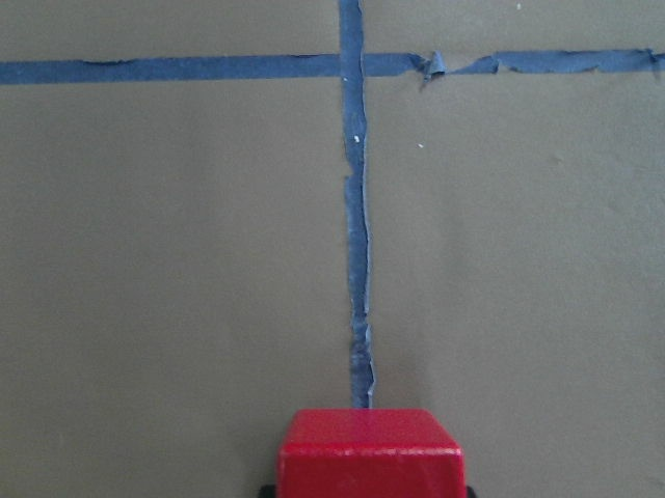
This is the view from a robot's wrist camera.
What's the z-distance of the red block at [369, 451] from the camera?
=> 5.1 in.
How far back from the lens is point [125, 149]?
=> 7.6 in.
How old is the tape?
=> I can't tell the tape's age from a photo.
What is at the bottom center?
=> A red, block-like object.
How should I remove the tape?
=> Peel it slowly from one end at a low angle, since its edges are torn and it may rip.
